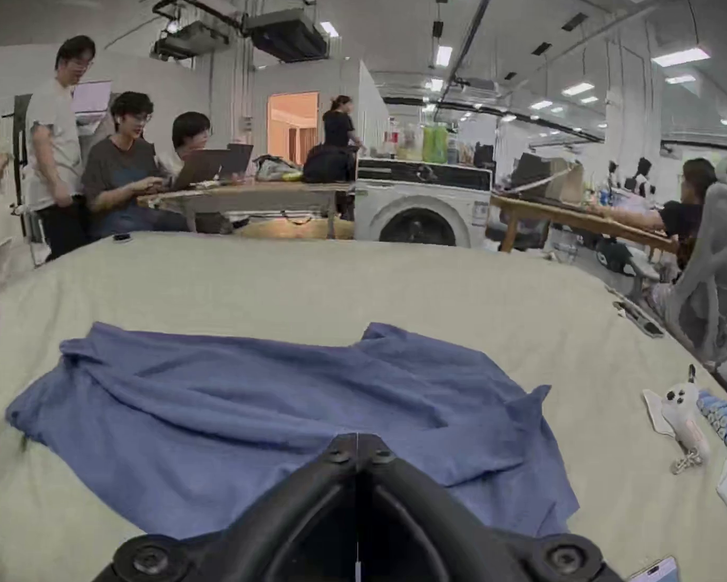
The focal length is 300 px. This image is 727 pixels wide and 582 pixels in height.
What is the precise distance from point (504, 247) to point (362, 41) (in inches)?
275.30

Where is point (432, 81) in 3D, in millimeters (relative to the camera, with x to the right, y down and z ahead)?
(1812, -5444, 6474)

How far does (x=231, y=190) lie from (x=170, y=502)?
1.15 m

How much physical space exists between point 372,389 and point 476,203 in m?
1.12

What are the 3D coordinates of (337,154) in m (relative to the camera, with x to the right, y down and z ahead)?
(-0.108, -0.576, 1.186)

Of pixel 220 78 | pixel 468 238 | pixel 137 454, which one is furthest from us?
pixel 220 78

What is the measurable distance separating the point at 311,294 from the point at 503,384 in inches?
15.34

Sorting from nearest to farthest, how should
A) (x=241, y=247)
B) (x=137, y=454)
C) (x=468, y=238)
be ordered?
1. (x=137, y=454)
2. (x=241, y=247)
3. (x=468, y=238)

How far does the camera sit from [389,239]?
1349 mm

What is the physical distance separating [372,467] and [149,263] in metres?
0.90

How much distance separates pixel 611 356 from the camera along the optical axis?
1.307 ft

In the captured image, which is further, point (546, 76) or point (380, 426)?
point (546, 76)

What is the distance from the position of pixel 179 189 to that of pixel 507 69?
28.146 feet

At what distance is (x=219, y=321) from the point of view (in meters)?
0.46

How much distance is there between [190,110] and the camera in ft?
14.82

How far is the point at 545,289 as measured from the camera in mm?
676

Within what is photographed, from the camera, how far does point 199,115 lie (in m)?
1.46

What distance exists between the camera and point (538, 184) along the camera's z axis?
3.734ft

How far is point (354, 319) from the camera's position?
1.615 ft

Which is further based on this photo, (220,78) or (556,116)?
(556,116)

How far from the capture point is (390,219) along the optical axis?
1.30m

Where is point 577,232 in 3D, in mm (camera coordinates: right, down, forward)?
(3722, -1048, 4323)

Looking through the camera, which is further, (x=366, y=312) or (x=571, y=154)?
(x=571, y=154)
